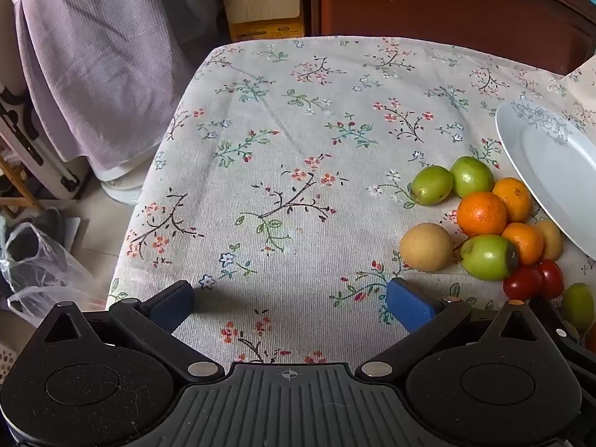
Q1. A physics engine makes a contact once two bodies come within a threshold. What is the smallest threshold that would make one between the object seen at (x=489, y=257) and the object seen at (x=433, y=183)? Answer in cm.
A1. about 3.6 centimeters

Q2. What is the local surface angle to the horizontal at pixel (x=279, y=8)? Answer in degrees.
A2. about 85 deg

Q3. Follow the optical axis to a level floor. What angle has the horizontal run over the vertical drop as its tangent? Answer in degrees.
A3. about 32 deg

